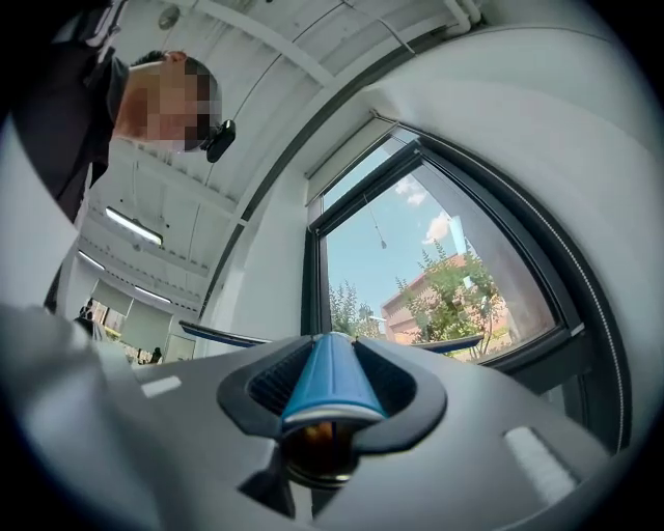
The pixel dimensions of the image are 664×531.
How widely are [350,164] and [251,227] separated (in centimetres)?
142.4

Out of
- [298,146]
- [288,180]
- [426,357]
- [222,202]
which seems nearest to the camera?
[426,357]

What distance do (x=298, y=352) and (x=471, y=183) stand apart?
0.546 meters

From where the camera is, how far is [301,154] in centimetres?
113.1

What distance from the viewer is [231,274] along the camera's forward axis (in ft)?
4.154

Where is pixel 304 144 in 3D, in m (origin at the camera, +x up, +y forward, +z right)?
(0.935, 1.075, -0.249)

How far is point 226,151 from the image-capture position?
1.221 meters

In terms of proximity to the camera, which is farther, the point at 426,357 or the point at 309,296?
the point at 309,296

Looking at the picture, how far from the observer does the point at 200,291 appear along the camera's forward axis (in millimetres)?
3059

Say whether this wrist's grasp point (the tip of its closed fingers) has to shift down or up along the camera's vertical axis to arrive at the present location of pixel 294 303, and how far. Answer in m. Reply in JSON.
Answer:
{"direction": "down", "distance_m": 0.115}

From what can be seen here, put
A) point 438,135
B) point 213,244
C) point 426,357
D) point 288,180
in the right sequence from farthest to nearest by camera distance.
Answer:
point 213,244, point 288,180, point 438,135, point 426,357

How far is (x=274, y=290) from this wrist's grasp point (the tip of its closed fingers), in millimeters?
510

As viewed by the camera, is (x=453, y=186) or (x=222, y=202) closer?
(x=453, y=186)

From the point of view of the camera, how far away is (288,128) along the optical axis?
3.338 ft

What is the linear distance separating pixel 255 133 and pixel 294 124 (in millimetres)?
460

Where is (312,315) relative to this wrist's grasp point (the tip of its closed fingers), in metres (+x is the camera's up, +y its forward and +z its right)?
(-0.162, 0.485, -0.082)

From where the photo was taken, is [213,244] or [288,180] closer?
[288,180]

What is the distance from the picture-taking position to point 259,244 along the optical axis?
1.997 ft

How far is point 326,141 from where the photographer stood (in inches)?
41.79

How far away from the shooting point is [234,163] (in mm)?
1336

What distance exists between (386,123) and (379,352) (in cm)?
107.5

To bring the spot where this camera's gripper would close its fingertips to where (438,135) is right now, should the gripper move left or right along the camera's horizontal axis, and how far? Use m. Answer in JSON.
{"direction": "right", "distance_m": 0.380}

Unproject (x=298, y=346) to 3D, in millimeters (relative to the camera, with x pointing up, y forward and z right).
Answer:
(-54, 89, -23)

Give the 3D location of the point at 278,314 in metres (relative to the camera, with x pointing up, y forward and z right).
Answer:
(-0.192, 0.526, -0.204)

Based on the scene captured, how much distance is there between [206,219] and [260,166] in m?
1.291

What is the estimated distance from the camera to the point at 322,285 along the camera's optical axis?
696mm

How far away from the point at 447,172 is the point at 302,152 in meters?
1.131
